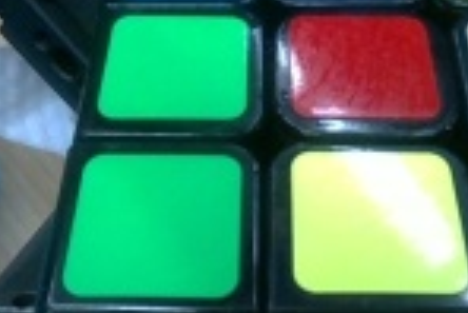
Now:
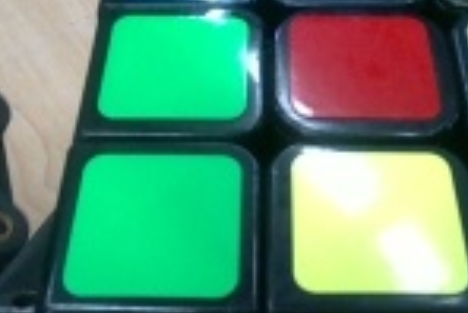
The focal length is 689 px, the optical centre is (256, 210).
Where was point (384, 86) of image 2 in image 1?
moved
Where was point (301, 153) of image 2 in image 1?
moved
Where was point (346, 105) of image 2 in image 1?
moved
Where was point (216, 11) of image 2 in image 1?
moved
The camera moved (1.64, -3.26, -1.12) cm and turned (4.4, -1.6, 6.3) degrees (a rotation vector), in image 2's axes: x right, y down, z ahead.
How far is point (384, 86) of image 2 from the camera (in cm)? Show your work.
Same point in image 1: it moved, so can't triangulate
Depth by eye ≈ 7.6 cm
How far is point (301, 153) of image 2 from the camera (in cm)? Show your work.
Same point in image 1: it moved, so can't triangulate
Depth by eye ≈ 7.1 cm
